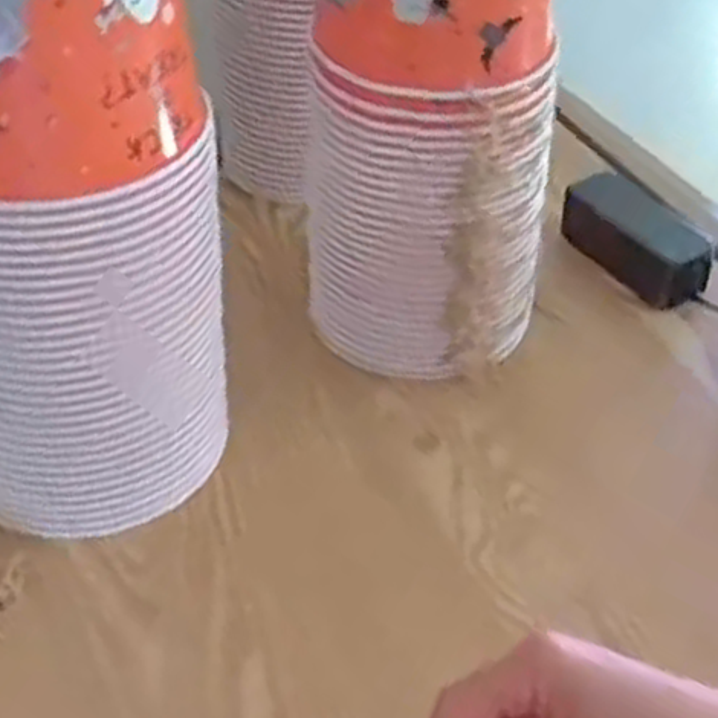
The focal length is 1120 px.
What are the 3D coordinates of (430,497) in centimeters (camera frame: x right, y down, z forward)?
(4.6, 8.6, 72.8)

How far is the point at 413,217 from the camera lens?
0.731m

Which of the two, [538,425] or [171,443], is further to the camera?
[538,425]

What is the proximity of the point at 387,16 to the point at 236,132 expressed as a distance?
1.197 ft

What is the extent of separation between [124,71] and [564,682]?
0.332 metres

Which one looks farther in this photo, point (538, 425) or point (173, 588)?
point (538, 425)

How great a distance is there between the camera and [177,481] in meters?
0.671

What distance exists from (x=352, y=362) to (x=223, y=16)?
34.3 centimetres

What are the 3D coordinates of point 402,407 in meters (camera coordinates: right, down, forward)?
(0.031, 0.032, 0.784)

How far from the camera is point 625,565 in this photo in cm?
70.3

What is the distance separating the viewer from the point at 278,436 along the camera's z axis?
75.9 cm

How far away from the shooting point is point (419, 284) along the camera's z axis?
76.4 centimetres

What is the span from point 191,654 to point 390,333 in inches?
9.99

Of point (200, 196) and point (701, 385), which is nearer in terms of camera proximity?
point (200, 196)

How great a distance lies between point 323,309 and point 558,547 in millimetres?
232

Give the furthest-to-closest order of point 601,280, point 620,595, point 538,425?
point 601,280
point 538,425
point 620,595

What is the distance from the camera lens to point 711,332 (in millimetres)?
816

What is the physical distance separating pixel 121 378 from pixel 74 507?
0.313 feet

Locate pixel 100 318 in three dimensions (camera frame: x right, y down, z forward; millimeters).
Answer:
(-134, -23, 605)

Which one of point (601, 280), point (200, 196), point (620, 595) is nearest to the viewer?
point (200, 196)

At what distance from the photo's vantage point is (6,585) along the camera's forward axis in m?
0.658

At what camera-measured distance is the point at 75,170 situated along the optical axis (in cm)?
54.5

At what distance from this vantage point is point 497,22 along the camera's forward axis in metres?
0.638
